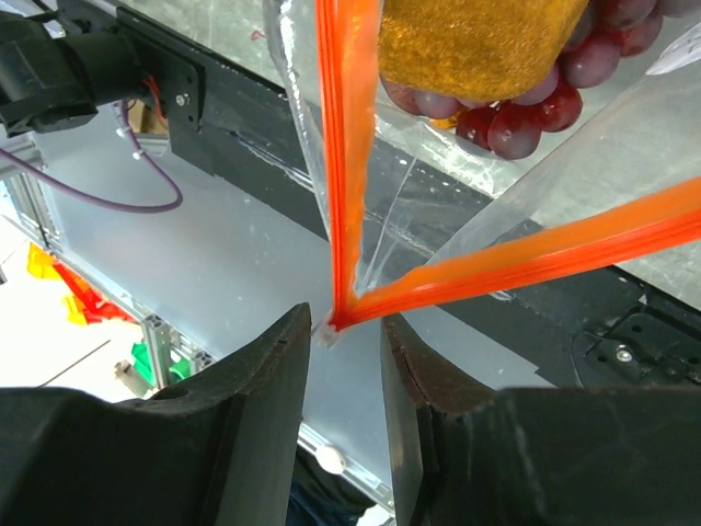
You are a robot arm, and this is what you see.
Identify the one closer to the camera: the spot at column 303, row 439 or the spot at column 472, row 452.
the spot at column 472, row 452
what's the real distance the spot at column 303, row 439 to the spot at column 615, row 50
[millimeters]
705 mm
Which object, the spot at column 615, row 50 or the spot at column 363, row 365, has more distance to the camera?
the spot at column 363, row 365
What's the distance between the spot at column 202, row 170 and the spot at column 472, row 452 in millimeters?
482 mm
Say which is more distant from the camera: the spot at column 515, row 351 or the spot at column 202, row 170.
the spot at column 202, row 170
How far is the spot at column 87, row 48 located from the spot at column 515, row 351 in millimeters?
468 mm
Please tell me the depth of the spot at column 87, row 48 as seen from the camera. [millimeters]
382 mm
